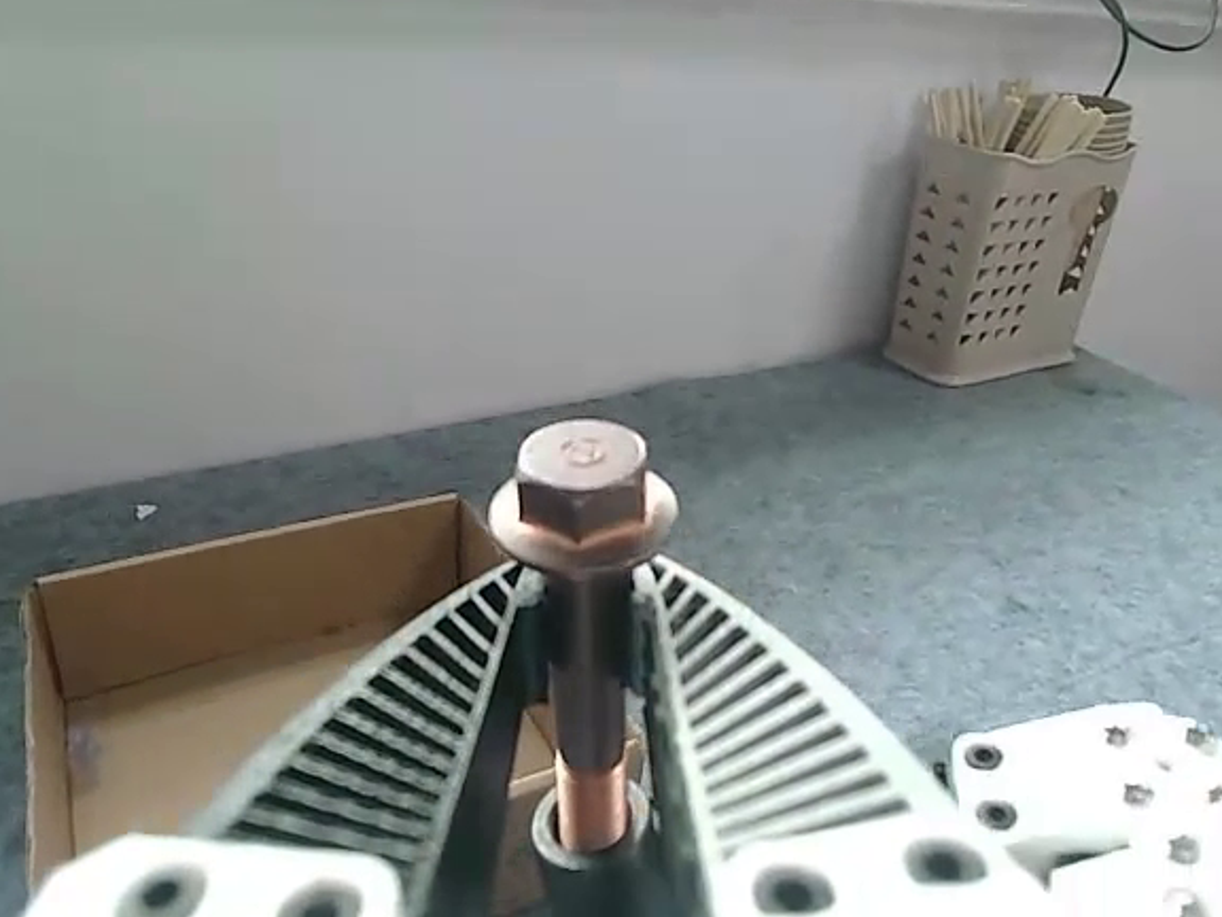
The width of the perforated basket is 13cm.
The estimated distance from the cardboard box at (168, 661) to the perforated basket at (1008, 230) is 52cm.
